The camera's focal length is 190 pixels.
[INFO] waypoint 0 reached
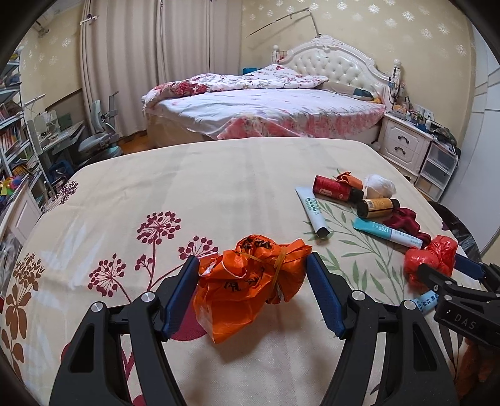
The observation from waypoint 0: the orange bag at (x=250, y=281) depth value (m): 0.10
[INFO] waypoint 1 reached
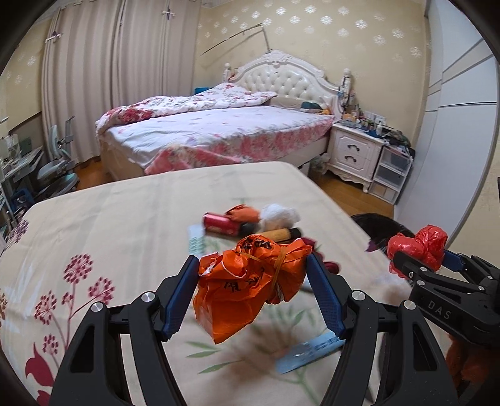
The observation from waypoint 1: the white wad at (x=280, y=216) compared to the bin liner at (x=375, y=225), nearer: white wad
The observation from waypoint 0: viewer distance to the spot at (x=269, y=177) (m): 0.28
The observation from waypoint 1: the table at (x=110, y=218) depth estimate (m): 0.26
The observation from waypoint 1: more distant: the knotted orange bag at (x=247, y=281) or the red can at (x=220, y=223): red can
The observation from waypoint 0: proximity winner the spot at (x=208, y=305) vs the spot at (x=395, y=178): spot at (x=208, y=305)
